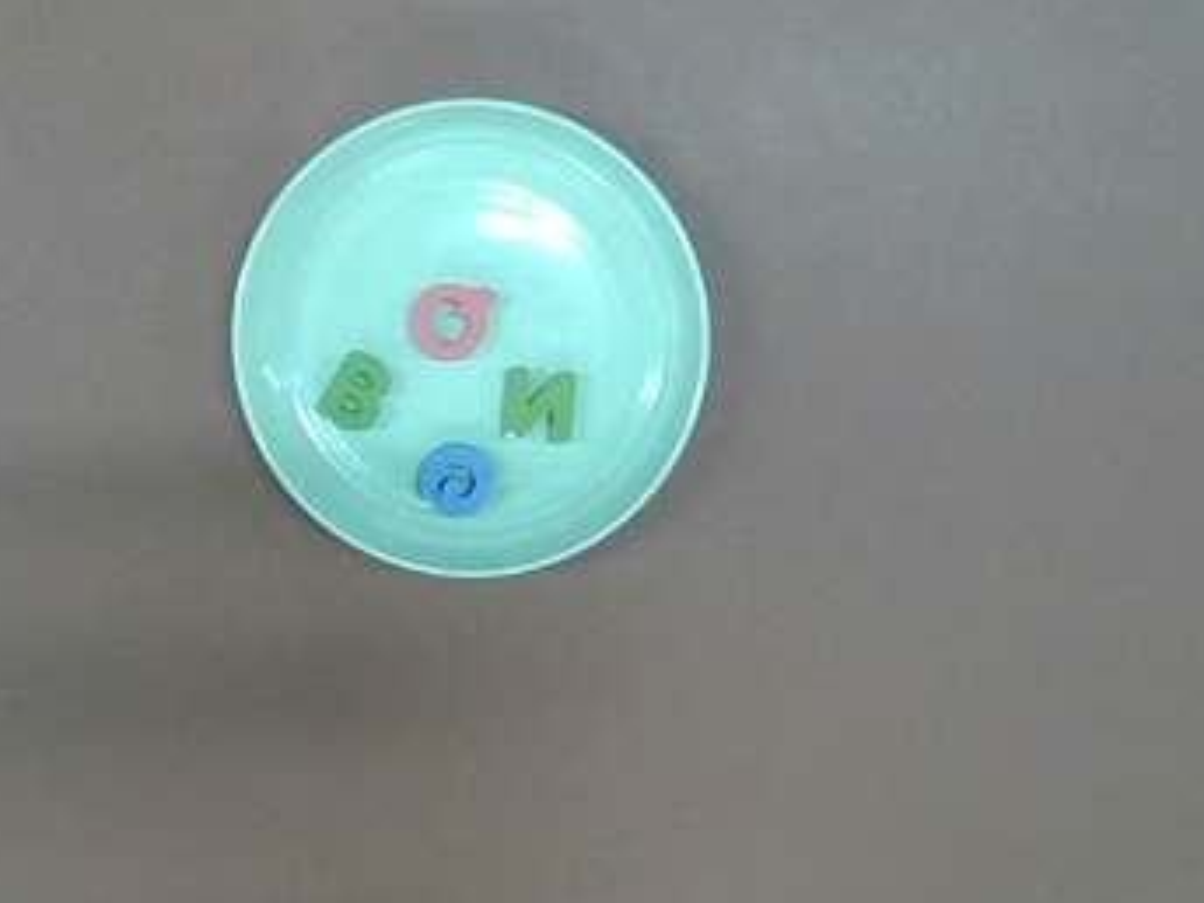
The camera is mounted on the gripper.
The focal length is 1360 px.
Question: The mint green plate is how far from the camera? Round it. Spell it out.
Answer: Fifty-eight centimetres.

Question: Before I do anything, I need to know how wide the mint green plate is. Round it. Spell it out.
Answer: Twenty centimetres.

